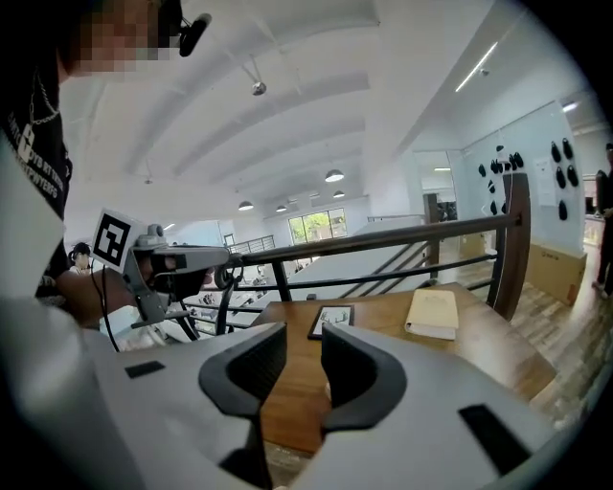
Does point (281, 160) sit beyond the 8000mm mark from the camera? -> No.
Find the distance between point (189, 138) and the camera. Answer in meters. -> 2.189m.
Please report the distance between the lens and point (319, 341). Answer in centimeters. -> 44.0cm.
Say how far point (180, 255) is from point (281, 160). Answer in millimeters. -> 5015mm.
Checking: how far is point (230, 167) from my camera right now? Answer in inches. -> 151.4in.
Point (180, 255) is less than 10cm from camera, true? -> No.
